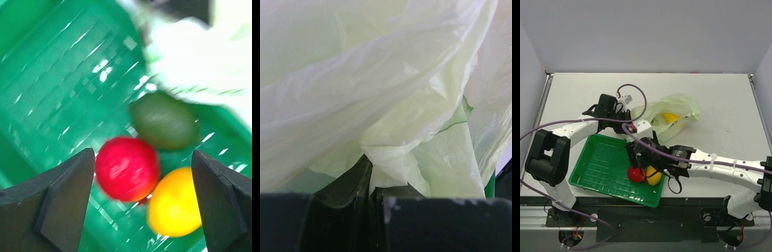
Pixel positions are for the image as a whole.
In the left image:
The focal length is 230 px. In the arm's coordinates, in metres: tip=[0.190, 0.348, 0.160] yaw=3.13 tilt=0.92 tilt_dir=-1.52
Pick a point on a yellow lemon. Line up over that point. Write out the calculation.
Yellow lemon: at (174, 202)
Spot straight below the gripper: (151, 146)
Offset right in the picture ≈ 0.026 m
Offset up in the picture ≈ -0.060 m
Picture right, in the arm's axes = (cos(yaw), sin(yaw)) = (cos(3.13), sin(3.13)) = (-1.000, 0.012)
Picture up, in the arm's axes = (-sin(yaw), cos(yaw)) = (-0.012, -1.000)
Move = offset right × picture right + offset up × picture up = 0.026 × (-1.000, 0.012) + (-0.060) × (-0.012, -1.000) = (-0.025, 0.060) m
New position = tip + move = (0.190, 0.348) + (-0.025, 0.060) = (0.165, 0.408) m
Distance to move = √((-0.025)² + 0.060²) = 0.065 m
Lined up to begin with (within 0.02 m)? 0.065 ≥ 0.02, so no
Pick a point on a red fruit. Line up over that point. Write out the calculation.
Red fruit: at (127, 169)
Spot straight below the gripper: (151, 146)
Offset right in the picture ≈ -0.024 m
Offset up in the picture ≈ -0.023 m
Picture right, in the arm's axes = (cos(yaw), sin(yaw)) = (cos(3.13), sin(3.13)) = (-1.000, 0.012)
Picture up, in the arm's axes = (-sin(yaw), cos(yaw)) = (-0.012, -1.000)
Move = offset right × picture right + offset up × picture up = -0.024 × (-1.000, 0.012) + (-0.023) × (-0.012, -1.000) = (0.024, 0.023) m
New position = tip + move = (0.190, 0.348) + (0.024, 0.023) = (0.214, 0.371) m
Distance to move = √(0.024² + 0.023²) = 0.033 m
Lined up to begin with (within 0.02 m)? 0.033 ≥ 0.02, so no
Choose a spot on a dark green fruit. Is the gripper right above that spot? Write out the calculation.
Dark green fruit: at (164, 120)
Spot straight below the gripper: (151, 146)
Offset right in the picture ≈ 0.015 m
Offset up in the picture ≈ 0.028 m
Picture right, in the arm's axes = (cos(yaw), sin(yaw)) = (cos(3.13), sin(3.13)) = (-1.000, 0.012)
Picture up, in the arm's axes = (-sin(yaw), cos(yaw)) = (-0.012, -1.000)
Move = offset right × picture right + offset up × picture up = 0.015 × (-1.000, 0.012) + 0.028 × (-0.012, -1.000) = (-0.015, -0.028) m
New position = tip + move = (0.190, 0.348) + (-0.015, -0.028) = (0.175, 0.320) m
Distance to move = √((-0.015)² + (-0.028)²) = 0.032 m
Lined up (within 0.02 m)? 0.032 ≥ 0.02, so no
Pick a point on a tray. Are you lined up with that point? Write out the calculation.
Tray: at (46, 89)
Spot straight below the gripper: (151, 146)
Offset right in the picture ≈ -0.151 m
Offset up in the picture ≈ 0.078 m
Picture right, in the arm's axes = (cos(yaw), sin(yaw)) = (cos(3.13), sin(3.13)) = (-1.000, 0.012)
Picture up, in the arm's axes = (-sin(yaw), cos(yaw)) = (-0.012, -1.000)
Move = offset right × picture right + offset up × picture up = -0.151 × (-1.000, 0.012) + 0.078 × (-0.012, -1.000) = (0.150, -0.080) m
New position = tip + move = (0.190, 0.348) + (0.150, -0.080) = (0.340, 0.268) m
Distance to move = √(0.150² + (-0.080)²) = 0.170 m
Lined up (within 0.02 m)? 0.170 ≥ 0.02, so no
